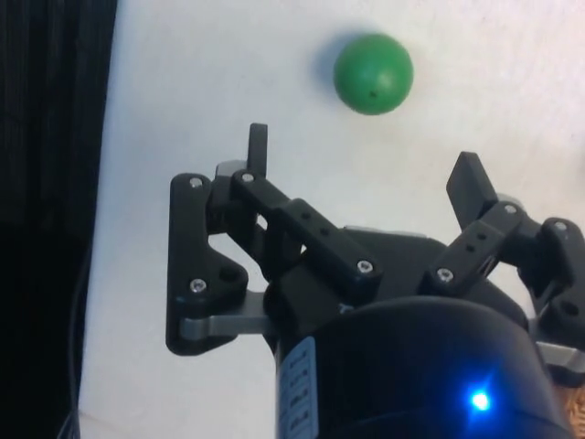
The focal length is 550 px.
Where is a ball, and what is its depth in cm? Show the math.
Location: (372, 73)
Edge pixels: (373, 33), (373, 114)
Size in pixels = 114 - 33 = 81 px
Real size ~ 4.3 cm
Distance from the camera = focal length * real size / size in pixels = 550 * 4.3 / 81 = 29.2 cm
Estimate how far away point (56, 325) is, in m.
1.316
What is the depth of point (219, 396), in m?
0.526
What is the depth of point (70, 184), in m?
1.272
